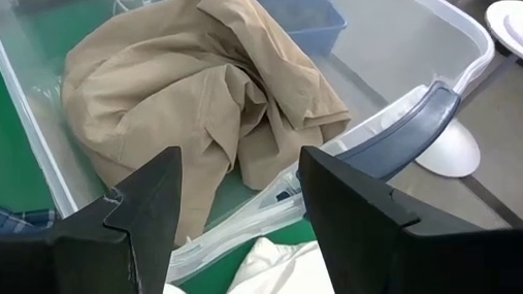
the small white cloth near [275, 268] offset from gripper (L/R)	0.052 meters to the right
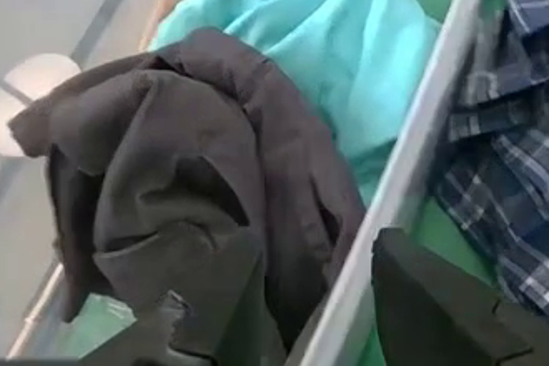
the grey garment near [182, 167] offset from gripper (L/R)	0.060 meters to the left
